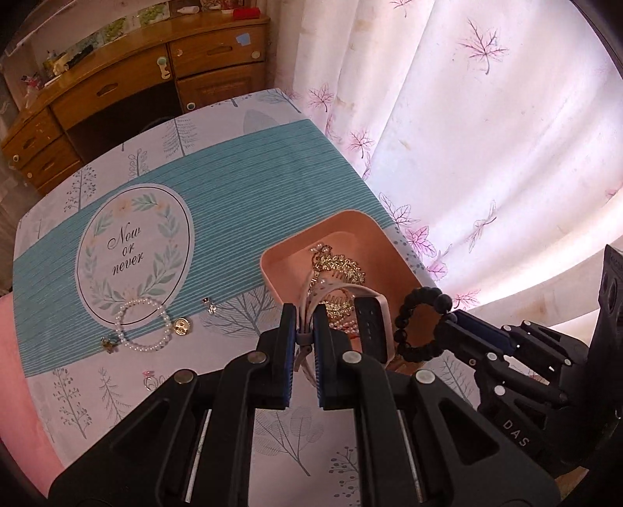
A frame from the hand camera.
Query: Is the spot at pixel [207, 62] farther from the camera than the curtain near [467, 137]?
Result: yep
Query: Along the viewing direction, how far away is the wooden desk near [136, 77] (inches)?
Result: approx. 19.8 inches
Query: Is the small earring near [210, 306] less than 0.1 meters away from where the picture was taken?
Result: nope
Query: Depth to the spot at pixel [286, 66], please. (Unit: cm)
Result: approx. 56.9 centimeters
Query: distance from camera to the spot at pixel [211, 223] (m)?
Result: approx. 0.276 meters
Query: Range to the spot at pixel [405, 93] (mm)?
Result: approx. 273 millimeters
